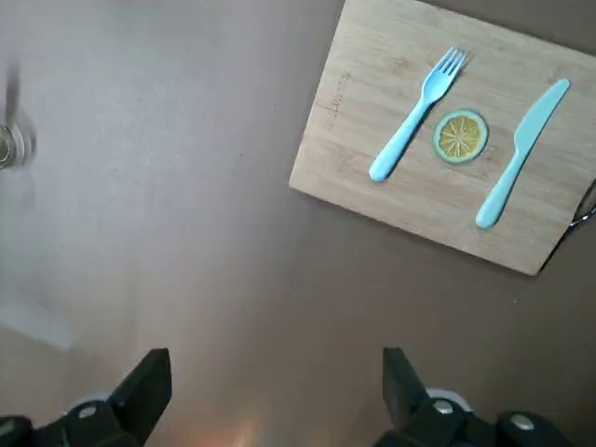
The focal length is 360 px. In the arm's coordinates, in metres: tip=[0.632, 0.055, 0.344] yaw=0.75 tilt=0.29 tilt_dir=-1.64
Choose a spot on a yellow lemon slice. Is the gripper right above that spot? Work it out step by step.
Yellow lemon slice: at (462, 130)
Spot straight below the gripper: (347, 190)
Offset right in the image ≈ 0.129 m
Offset up in the image ≈ 0.074 m
Image right, in the arm's axes = (cos(yaw), sin(yaw)) = (cos(0.75), sin(0.75)) = (0.732, 0.682)
Image up, in the arm's axes = (-sin(yaw), cos(yaw)) = (-0.682, 0.732)
Move = offset right * image right + offset up * image up = 0.129 * (0.732, 0.682) + 0.074 * (-0.682, 0.732) = (0.044, 0.142) m
Goal = tip + move = (0.632, 0.055) + (0.044, 0.142) = (0.676, 0.197) m
Length of the move = sqrt(0.044^2 + 0.142^2) = 0.149 m
Lined up (within 0.02 m)? 0.149 >= 0.02, so no
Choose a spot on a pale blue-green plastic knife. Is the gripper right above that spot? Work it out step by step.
Pale blue-green plastic knife: at (533, 123)
Spot straight below the gripper: (347, 190)
Offset right in the image ≈ 0.202 m
Offset up in the image ≈ 0.082 m
Image right, in the arm's axes = (cos(yaw), sin(yaw)) = (cos(0.75), sin(0.75)) = (0.732, 0.682)
Image up, in the arm's axes = (-sin(yaw), cos(yaw)) = (-0.682, 0.732)
Move = offset right * image right + offset up * image up = 0.202 * (0.732, 0.682) + 0.082 * (-0.682, 0.732) = (0.092, 0.198) m
Goal = tip + move = (0.632, 0.055) + (0.092, 0.198) = (0.724, 0.253) m
Length of the move = sqrt(0.092^2 + 0.198^2) = 0.218 m
Lined up (within 0.02 m)? 0.218 >= 0.02, so no
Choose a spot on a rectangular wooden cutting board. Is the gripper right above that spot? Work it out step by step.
Rectangular wooden cutting board: at (387, 44)
Spot straight below the gripper: (347, 190)
Offset right in the image ≈ 0.040 m
Offset up in the image ≈ 0.168 m
Image right, in the arm's axes = (cos(yaw), sin(yaw)) = (cos(0.75), sin(0.75)) = (0.732, 0.682)
Image up, in the arm's axes = (-sin(yaw), cos(yaw)) = (-0.682, 0.732)
Move = offset right * image right + offset up * image up = 0.040 * (0.732, 0.682) + 0.168 * (-0.682, 0.732) = (-0.085, 0.150) m
Goal = tip + move = (0.632, 0.055) + (-0.085, 0.150) = (0.547, 0.205) m
Length of the move = sqrt((-0.085)^2 + 0.150^2) = 0.172 m
Lined up (within 0.02 m)? 0.172 >= 0.02, so no
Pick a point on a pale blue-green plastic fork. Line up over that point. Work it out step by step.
Pale blue-green plastic fork: at (441, 76)
Spot straight below the gripper: (347, 190)
Offset right in the image ≈ 0.100 m
Offset up in the image ≈ 0.132 m
Image right, in the arm's axes = (cos(yaw), sin(yaw)) = (cos(0.75), sin(0.75)) = (0.732, 0.682)
Image up, in the arm's axes = (-sin(yaw), cos(yaw)) = (-0.682, 0.732)
Move = offset right * image right + offset up * image up = 0.100 * (0.732, 0.682) + 0.132 * (-0.682, 0.732) = (-0.017, 0.165) m
Goal = tip + move = (0.632, 0.055) + (-0.017, 0.165) = (0.615, 0.220) m
Length of the move = sqrt((-0.017)^2 + 0.165^2) = 0.166 m
Lined up before moving (within 0.02 m)? 0.166 >= 0.02, so no
